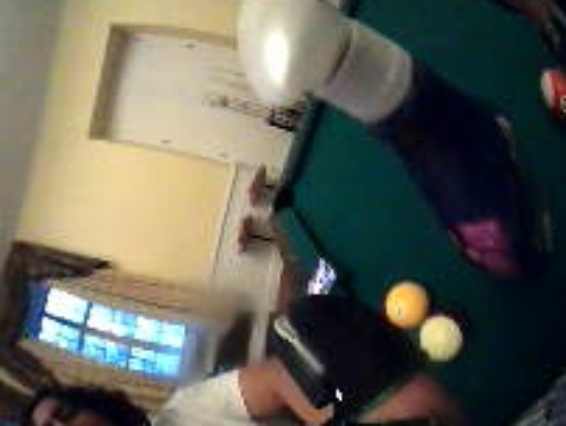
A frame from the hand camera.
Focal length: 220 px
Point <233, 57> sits 238 centimeters from the camera.
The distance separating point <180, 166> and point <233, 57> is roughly 155 centimeters.
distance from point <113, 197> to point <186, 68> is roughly 183 centimeters
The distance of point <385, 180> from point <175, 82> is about 290 centimeters.
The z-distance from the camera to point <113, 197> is 214 centimeters.
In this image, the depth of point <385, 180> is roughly 39 centimeters.
